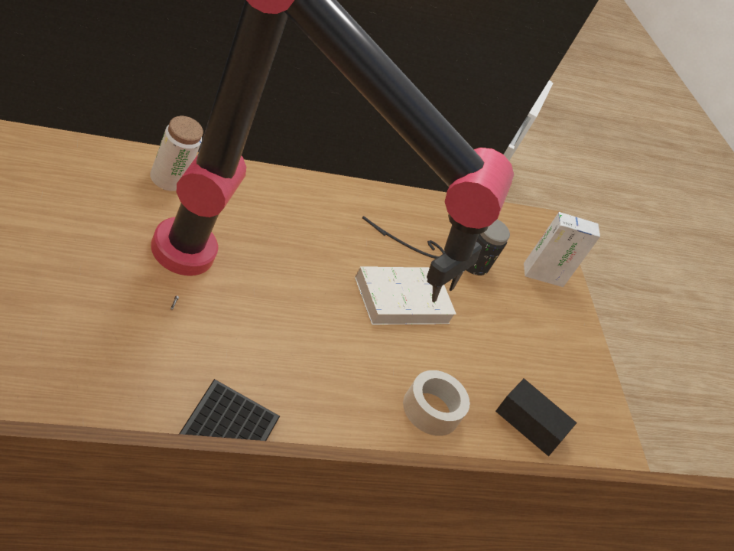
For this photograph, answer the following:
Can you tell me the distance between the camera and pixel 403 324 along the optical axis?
250.7 cm

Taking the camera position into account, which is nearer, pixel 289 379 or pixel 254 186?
pixel 289 379

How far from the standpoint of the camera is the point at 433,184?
3.291m

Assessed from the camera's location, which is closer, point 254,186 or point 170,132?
point 170,132

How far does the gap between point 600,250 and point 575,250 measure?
173.2 centimetres

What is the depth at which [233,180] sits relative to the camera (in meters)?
2.264

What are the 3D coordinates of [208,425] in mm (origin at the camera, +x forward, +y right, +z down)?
(2164, -263, 247)

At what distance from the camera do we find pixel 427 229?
8.904ft

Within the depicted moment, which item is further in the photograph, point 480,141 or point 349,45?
point 480,141

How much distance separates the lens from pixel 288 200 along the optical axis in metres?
2.617

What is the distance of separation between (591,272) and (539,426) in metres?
1.940

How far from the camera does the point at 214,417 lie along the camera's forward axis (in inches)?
85.77

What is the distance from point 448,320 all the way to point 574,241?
0.324 metres

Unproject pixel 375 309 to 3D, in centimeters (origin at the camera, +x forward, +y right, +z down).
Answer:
(246.7, 1.7, 6.4)

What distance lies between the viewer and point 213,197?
2.243m

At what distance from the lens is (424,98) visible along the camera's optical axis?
2.057 metres

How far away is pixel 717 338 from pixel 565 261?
5.831 feet
